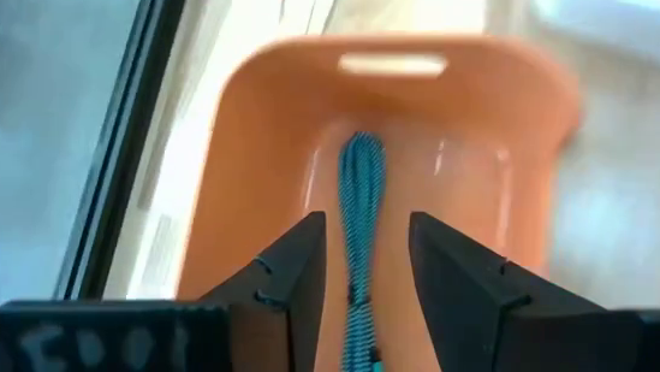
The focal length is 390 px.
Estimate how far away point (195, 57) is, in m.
0.293
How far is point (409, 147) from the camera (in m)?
0.216
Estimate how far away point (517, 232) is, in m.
0.183
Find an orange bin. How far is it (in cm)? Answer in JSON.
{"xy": [474, 123], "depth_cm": 19.9}
